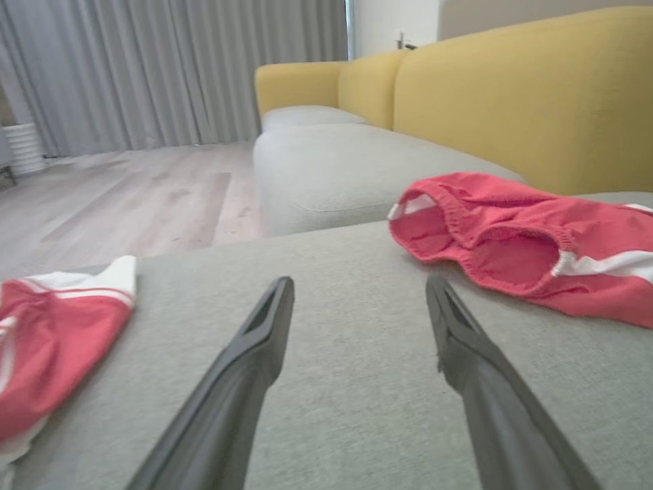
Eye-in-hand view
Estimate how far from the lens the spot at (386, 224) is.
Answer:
Somewhere near 42.2 centimetres.
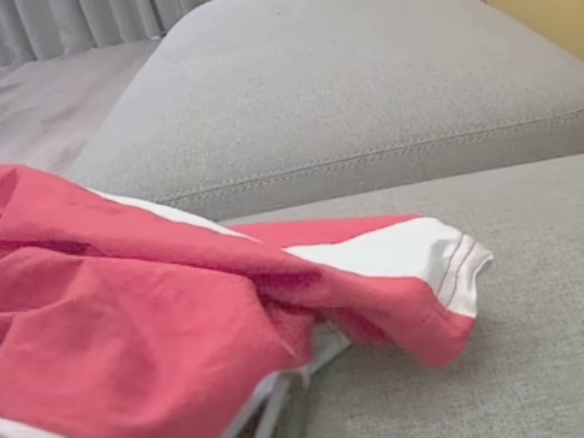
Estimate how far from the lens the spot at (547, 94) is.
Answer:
Somewhere near 63.4 centimetres.
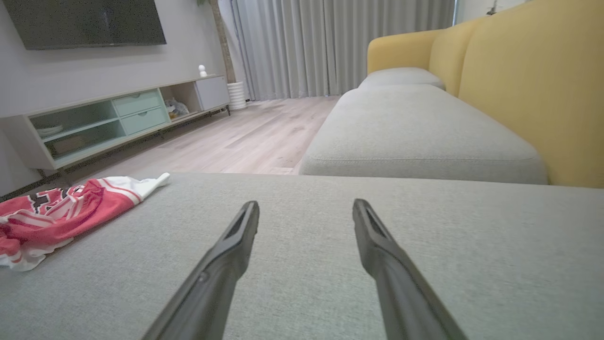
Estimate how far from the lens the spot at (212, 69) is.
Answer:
Somewhere near 310.1 centimetres.
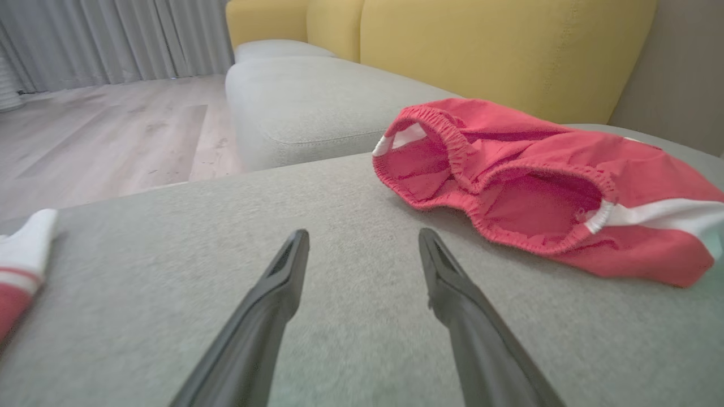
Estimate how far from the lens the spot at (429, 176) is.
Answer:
Somewhere near 23.6 centimetres.
